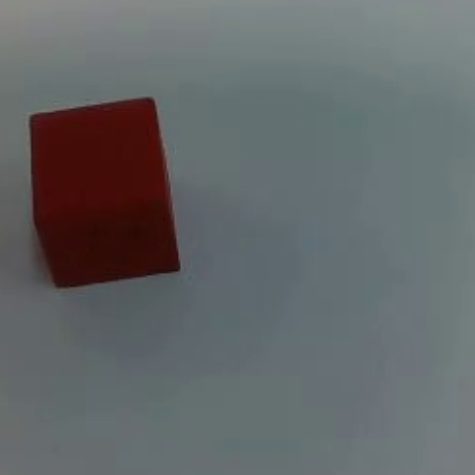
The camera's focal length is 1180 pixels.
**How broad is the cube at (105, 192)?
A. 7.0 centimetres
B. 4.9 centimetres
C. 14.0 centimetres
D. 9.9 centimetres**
B

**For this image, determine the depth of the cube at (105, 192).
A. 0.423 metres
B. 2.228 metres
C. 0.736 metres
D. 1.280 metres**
A

